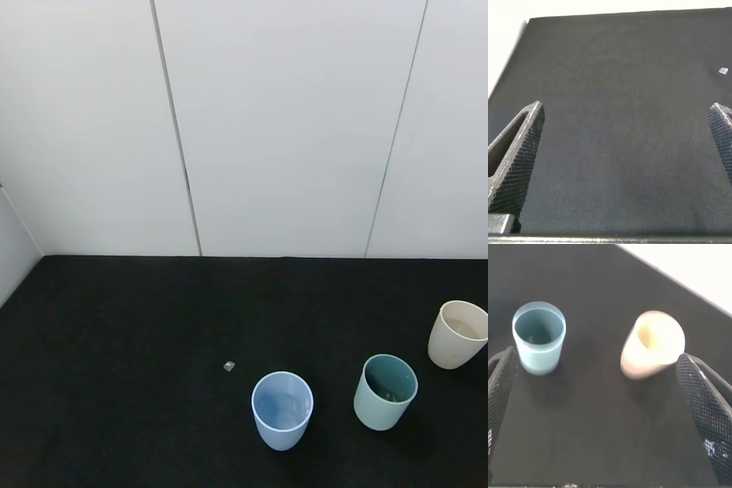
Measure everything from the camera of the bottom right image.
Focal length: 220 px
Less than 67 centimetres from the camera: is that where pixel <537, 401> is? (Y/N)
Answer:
Y
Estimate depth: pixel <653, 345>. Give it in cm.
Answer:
around 39.2 centimetres
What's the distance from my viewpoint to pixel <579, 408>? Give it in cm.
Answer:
around 36.2 centimetres
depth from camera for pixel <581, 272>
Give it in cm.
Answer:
around 47.8 centimetres
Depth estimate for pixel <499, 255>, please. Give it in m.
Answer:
around 0.439 metres
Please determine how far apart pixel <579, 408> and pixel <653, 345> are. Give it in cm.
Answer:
around 16.7 centimetres
